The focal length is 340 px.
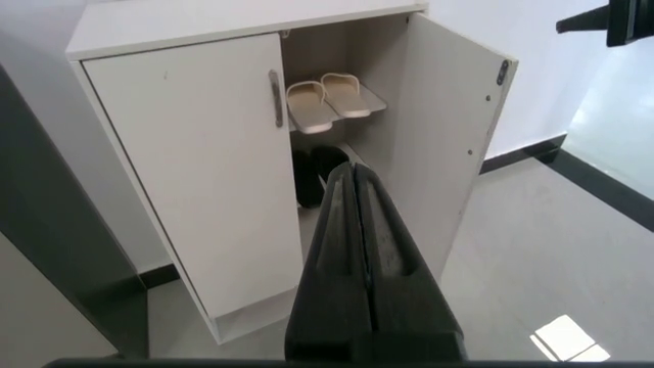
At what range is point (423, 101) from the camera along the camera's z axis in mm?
611

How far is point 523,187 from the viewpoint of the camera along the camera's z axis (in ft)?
4.423

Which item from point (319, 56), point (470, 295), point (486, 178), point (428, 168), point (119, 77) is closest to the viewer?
point (119, 77)

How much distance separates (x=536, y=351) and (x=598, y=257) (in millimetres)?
468

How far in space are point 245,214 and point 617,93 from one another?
5.018 ft

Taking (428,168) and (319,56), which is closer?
(428,168)

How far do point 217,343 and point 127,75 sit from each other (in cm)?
77.6

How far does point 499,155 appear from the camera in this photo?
4.725ft

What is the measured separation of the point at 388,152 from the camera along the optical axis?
2.571ft

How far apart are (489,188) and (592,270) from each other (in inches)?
16.62

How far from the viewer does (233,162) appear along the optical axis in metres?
0.569

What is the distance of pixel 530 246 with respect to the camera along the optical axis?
3.832ft

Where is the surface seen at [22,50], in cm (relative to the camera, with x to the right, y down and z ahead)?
(-53.8, -24.2, 60.3)

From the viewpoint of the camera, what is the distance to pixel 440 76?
1.818ft

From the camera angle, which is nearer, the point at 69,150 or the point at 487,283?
the point at 69,150

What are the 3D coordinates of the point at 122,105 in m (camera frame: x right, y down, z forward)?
(-0.267, -0.106, 0.443)

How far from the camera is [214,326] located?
0.878 meters

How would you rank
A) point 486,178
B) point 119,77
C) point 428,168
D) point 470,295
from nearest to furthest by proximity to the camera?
point 119,77
point 428,168
point 470,295
point 486,178

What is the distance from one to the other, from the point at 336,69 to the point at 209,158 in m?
0.460

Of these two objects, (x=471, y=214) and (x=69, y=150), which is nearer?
(x=69, y=150)

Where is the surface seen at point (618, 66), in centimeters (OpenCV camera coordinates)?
(117.0, -47.6, 134.2)

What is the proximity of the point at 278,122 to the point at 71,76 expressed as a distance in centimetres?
43.7

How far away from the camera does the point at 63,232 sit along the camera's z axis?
25.40 inches
